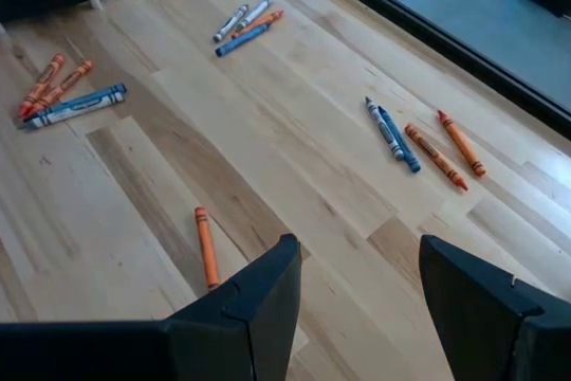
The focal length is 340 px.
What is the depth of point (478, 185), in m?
0.34
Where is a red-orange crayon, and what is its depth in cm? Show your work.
Pixel: (434, 153)
Opposite edges: (406, 126), (466, 188)
Size in pixels = sqrt((466 - 406)**2 + (188 - 126)**2) = 86 px
Actual size ~ 9.0 cm
Depth = focal length * actual size / size in pixels = 340 * 9.0 / 86 = 35.6 cm
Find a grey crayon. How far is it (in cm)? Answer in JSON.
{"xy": [372, 106], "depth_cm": 38.1}
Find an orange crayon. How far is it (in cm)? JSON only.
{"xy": [201, 212], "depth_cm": 28.5}
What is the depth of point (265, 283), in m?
0.07
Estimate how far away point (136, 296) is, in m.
0.25
